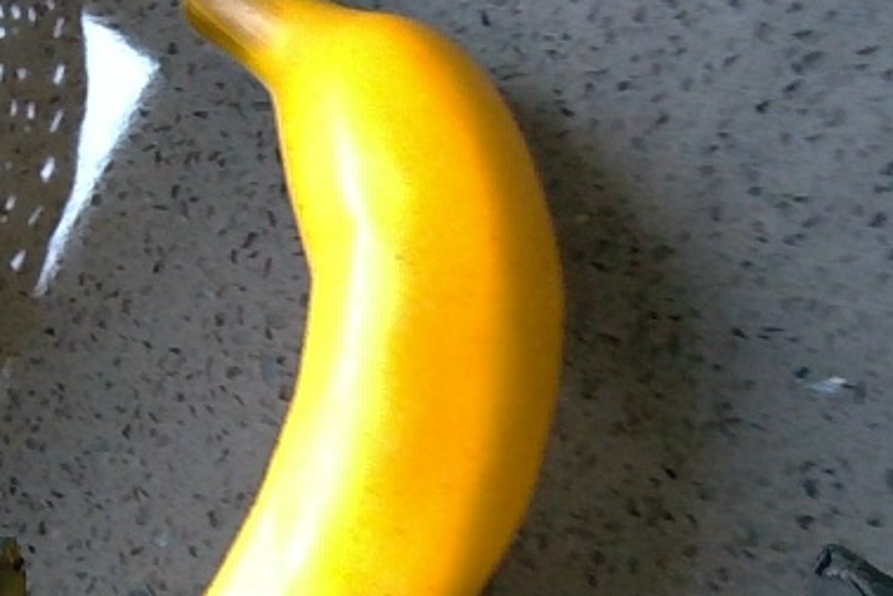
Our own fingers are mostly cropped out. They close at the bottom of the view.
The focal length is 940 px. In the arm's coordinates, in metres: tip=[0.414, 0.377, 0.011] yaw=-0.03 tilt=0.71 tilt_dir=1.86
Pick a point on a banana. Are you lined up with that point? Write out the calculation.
Banana: pixel (393, 500)
Spot straight below the gripper: (443, 558)
Offset right in the picture ≈ -0.006 m
Offset up in the picture ≈ 0.007 m
Picture right, in the arm's axes = (cos(yaw), sin(yaw)) = (cos(-0.03), sin(-0.03)) = (1.000, -0.030)
Picture up, in the arm's axes = (-sin(yaw), cos(yaw)) = (0.030, 1.000)
Move = offset right × picture right + offset up × picture up = -0.006 × (1.000, -0.030) + 0.007 × (0.030, 1.000) = (-0.006, 0.007) m
New position = tip + move = (0.414, 0.377) + (-0.006, 0.007) = (0.408, 0.384) m
Length of the move = √((-0.006)² + 0.007²) = 0.009 m
Lined up (within 0.02 m)? 0.009 < 0.02, so yes
